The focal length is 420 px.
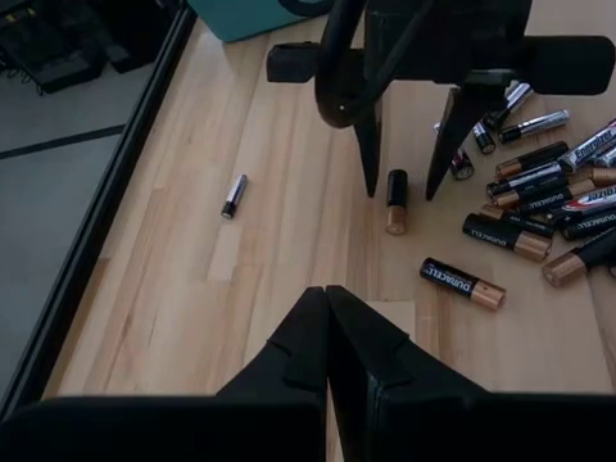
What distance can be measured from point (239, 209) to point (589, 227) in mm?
247

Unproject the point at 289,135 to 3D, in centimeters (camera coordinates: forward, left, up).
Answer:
(38.5, 1.8, 8.8)

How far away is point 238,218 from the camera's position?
0.352 meters

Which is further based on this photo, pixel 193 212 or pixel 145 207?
pixel 145 207

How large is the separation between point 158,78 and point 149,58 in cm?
216.8

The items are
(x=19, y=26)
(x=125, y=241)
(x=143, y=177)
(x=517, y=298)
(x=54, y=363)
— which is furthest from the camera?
(x=19, y=26)

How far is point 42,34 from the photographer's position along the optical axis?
2319 millimetres

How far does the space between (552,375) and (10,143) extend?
303.0 centimetres

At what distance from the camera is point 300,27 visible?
1.544 ft

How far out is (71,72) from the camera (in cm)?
249.0

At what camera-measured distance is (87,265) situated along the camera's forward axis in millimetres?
377

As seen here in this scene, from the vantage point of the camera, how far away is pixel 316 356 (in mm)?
69

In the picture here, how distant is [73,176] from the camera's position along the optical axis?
199.9cm

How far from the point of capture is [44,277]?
5.487ft

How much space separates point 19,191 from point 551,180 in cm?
249.6

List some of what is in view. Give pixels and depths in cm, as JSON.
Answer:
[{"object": "single battery", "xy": [395, 203], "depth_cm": 29.6}]

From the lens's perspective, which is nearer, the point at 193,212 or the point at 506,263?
the point at 506,263

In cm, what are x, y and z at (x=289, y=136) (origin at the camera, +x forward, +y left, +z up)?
(38.4, 1.8, 8.7)
